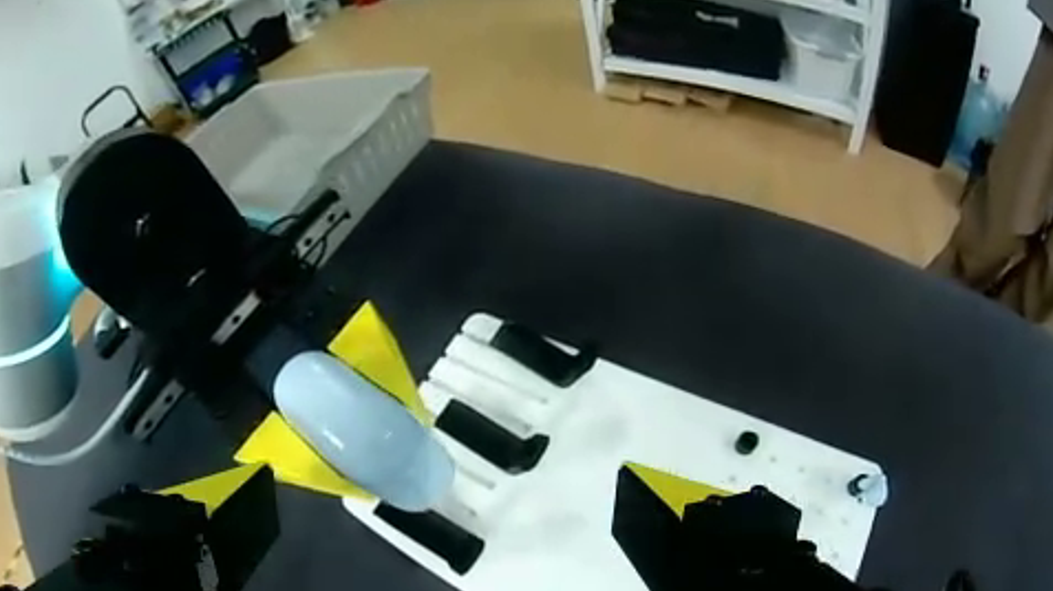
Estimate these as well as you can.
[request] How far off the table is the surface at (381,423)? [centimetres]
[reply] 16.3 cm
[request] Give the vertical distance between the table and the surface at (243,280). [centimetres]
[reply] 15.6 cm
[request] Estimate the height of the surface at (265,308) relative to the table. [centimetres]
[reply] 14.2 cm
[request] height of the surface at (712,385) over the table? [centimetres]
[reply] 0.0 cm
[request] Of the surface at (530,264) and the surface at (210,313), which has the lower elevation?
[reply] The surface at (530,264)
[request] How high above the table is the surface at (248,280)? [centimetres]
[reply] 15.5 cm
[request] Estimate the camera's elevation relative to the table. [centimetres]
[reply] 26.2 cm
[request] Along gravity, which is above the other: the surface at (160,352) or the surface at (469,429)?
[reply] The surface at (160,352)
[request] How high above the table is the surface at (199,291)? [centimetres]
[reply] 16.4 cm
